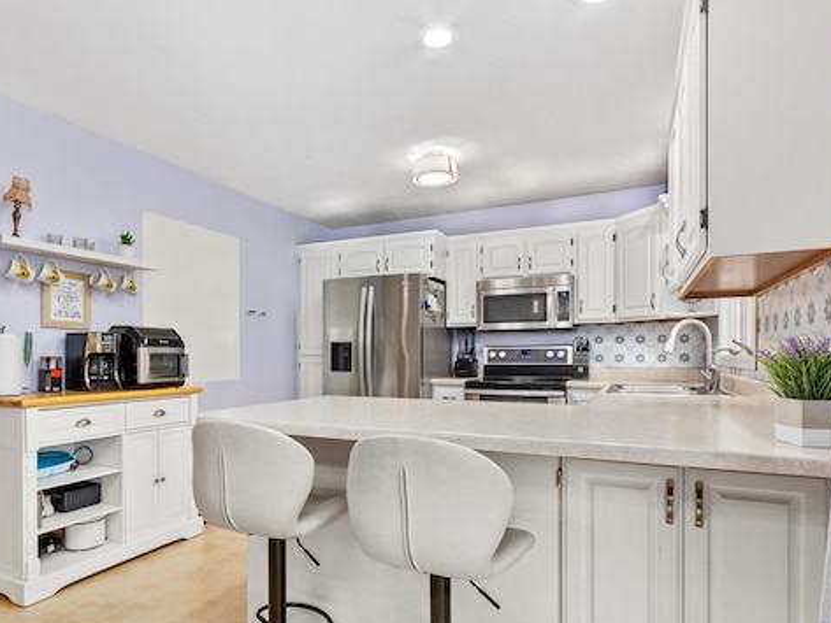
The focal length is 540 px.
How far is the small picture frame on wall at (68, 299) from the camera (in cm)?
311.5
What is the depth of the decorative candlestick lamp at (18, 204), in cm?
274.8
